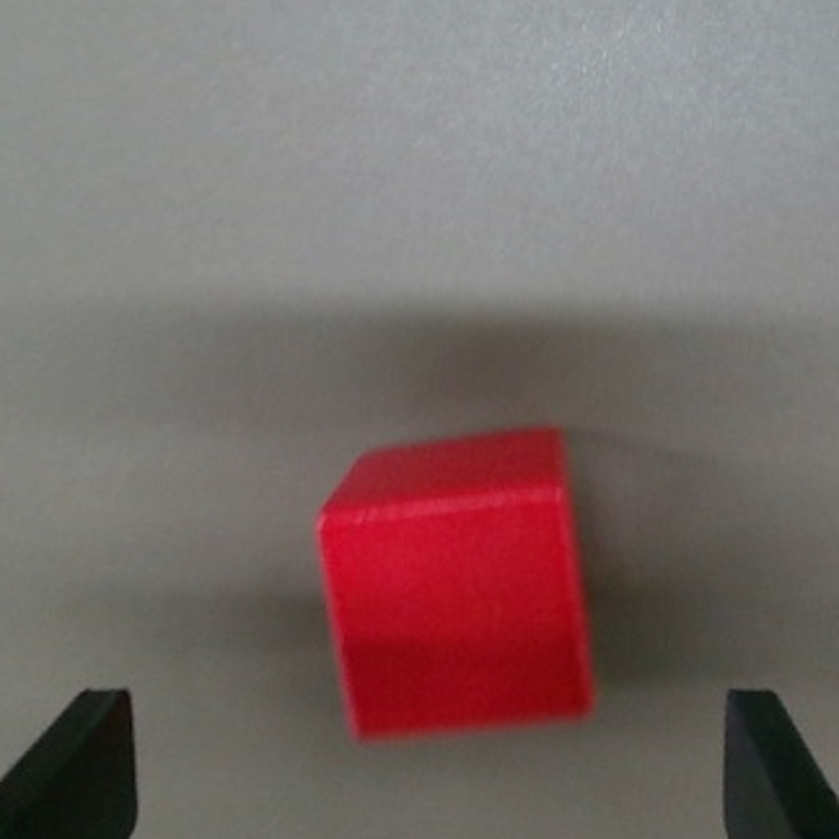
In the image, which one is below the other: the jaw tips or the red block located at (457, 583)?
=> the jaw tips
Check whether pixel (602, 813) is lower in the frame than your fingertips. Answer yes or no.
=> yes
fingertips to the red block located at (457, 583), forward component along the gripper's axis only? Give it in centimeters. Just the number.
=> 2.5
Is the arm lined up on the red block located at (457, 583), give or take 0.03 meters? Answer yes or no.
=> yes
